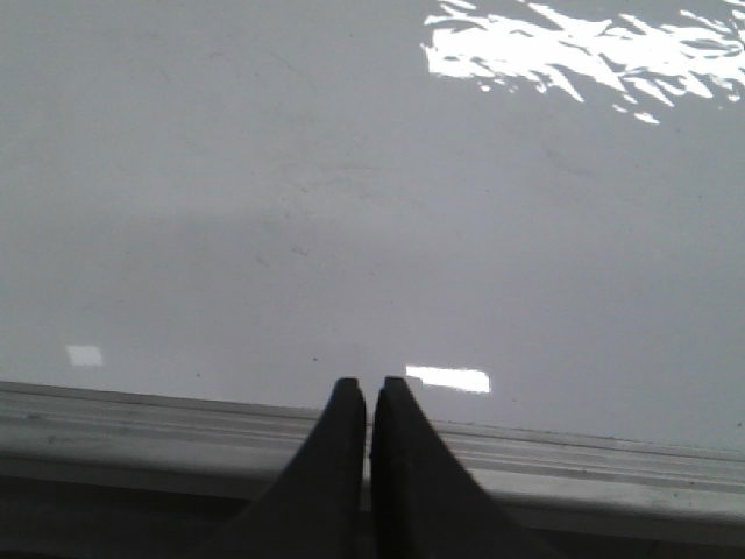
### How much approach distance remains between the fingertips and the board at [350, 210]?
0.093 m

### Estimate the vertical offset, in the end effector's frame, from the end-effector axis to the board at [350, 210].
Up: 0.017 m

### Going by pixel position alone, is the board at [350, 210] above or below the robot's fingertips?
Above

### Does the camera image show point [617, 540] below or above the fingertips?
Below

